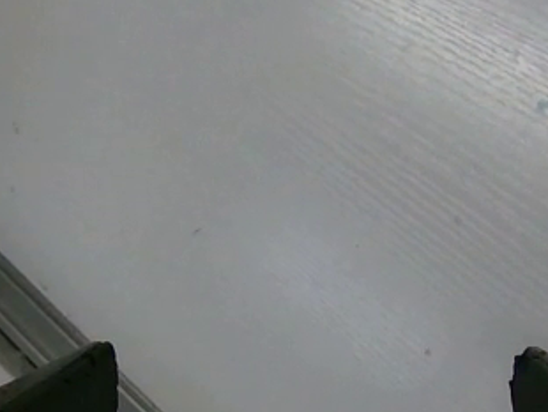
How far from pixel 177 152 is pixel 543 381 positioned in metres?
0.300

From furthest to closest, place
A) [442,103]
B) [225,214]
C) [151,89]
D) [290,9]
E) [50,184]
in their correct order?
[50,184], [151,89], [225,214], [290,9], [442,103]

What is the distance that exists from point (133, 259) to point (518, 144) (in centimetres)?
23.6

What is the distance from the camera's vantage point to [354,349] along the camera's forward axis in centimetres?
33.5

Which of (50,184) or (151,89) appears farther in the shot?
(50,184)

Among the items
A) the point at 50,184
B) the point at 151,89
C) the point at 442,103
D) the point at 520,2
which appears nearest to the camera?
the point at 520,2

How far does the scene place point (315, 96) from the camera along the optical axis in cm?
34.4

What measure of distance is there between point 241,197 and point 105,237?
0.107 m

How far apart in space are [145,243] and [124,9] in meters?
0.133

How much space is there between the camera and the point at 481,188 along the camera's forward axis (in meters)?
0.296

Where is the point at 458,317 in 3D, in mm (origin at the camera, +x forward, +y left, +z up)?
(304, -83, -50)

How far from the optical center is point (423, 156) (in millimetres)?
312

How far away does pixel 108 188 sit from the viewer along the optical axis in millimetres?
428

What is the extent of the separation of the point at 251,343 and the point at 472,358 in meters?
0.123

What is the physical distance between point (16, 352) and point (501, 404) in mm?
341

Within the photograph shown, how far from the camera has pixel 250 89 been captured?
14.41 inches

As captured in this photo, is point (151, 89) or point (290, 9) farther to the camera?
point (151, 89)

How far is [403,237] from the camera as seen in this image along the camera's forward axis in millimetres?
318

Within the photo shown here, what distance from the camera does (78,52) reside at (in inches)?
17.24

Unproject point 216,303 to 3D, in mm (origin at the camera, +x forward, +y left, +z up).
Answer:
(384, 31, -54)

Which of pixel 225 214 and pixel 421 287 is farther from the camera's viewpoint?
pixel 225 214

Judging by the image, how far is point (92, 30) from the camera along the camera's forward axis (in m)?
0.431

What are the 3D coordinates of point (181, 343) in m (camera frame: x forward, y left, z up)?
(0.401, 0.053, -0.080)
